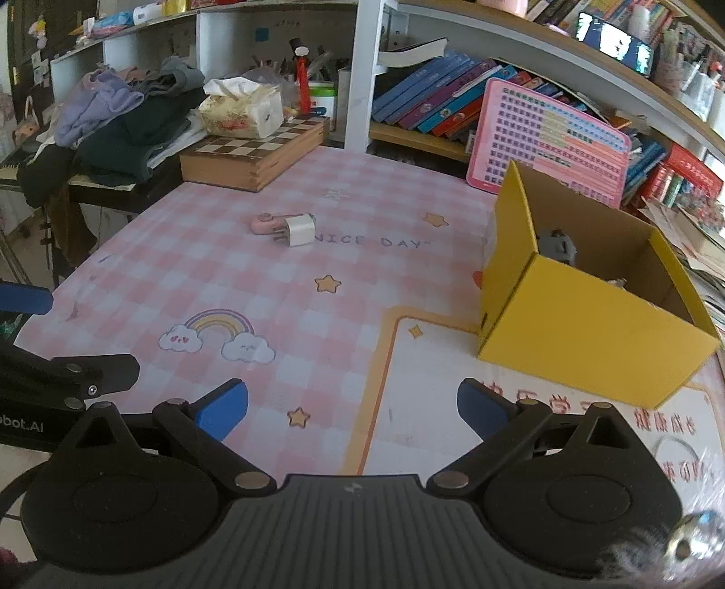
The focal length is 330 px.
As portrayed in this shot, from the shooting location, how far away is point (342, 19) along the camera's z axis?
64.4 cm

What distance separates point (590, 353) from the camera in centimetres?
23.3

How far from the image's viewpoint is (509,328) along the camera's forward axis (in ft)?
0.814

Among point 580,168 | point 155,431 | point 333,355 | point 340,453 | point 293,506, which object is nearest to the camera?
point 293,506

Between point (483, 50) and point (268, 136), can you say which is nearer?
point (268, 136)

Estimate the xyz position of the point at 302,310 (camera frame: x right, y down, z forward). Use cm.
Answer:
(-4.3, 0.8, 30.7)

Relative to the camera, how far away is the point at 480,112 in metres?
0.538

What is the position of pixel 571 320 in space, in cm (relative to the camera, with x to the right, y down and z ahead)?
(17.0, 1.5, 22.0)

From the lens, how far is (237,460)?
6.1 centimetres

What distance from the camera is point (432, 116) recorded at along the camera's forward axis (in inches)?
23.24

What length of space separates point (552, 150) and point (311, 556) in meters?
0.663

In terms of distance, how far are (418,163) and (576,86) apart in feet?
1.508

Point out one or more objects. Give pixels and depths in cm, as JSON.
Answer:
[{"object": "yellow cardboard box", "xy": [585, 331], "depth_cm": 22.1}]

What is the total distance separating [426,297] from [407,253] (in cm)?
7.4

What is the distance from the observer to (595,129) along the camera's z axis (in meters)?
0.450

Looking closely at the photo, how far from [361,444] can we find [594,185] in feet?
2.011

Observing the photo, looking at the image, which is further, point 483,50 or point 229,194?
point 483,50

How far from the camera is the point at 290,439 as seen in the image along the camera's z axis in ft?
0.724
